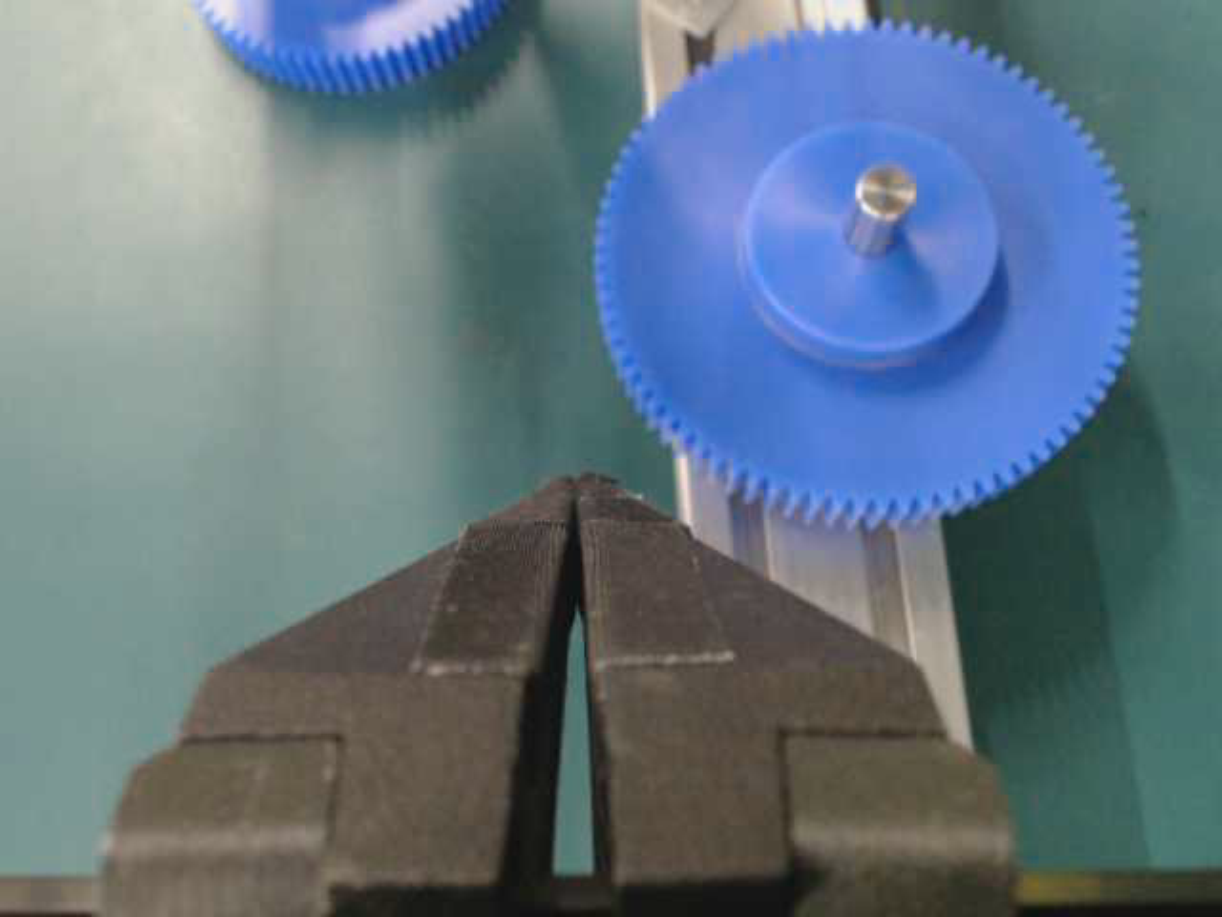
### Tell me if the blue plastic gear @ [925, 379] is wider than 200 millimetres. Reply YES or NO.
NO.

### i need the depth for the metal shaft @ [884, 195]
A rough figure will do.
249 millimetres.

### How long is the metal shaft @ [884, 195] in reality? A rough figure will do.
20 millimetres.

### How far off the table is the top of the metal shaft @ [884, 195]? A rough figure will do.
81 millimetres.

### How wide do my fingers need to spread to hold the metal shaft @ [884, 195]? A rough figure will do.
10 millimetres.

